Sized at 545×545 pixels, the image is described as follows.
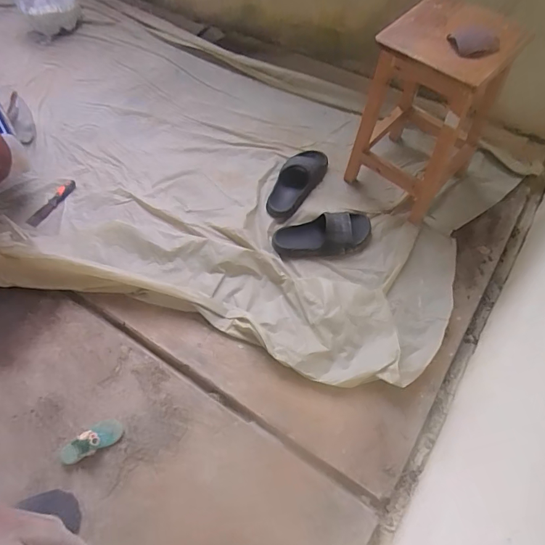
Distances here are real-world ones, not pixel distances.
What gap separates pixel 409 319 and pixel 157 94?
1.35 metres

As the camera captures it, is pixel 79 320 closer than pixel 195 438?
No

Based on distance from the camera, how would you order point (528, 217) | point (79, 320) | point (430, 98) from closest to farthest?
point (79, 320) → point (528, 217) → point (430, 98)

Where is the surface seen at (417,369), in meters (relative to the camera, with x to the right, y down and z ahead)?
(0.370, 0.247, 1.040)

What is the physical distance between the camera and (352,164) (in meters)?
1.35

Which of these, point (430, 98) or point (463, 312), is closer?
point (463, 312)

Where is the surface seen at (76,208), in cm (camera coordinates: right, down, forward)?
(-67.7, -22.3, 142.5)

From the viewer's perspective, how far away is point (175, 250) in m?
1.30

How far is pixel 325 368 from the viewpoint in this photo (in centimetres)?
107.8

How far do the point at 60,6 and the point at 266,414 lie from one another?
79.78 inches

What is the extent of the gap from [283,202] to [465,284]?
0.62 meters

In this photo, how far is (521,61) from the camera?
132.4 cm

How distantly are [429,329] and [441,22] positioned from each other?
0.79m

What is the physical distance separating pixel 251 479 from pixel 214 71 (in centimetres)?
159.4

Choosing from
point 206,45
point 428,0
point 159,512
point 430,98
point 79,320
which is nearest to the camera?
point 159,512

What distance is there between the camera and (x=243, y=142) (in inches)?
60.90

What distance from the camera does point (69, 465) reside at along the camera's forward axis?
1.01 m

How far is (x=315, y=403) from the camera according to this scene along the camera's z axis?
1.07 metres

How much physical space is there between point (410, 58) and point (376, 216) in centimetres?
49.8

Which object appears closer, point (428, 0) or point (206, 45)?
point (428, 0)

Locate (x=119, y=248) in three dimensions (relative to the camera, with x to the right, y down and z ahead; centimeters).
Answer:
(-49.5, -7.9, 133.5)

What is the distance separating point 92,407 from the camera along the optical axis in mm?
1076

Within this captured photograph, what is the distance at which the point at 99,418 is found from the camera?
1.06m
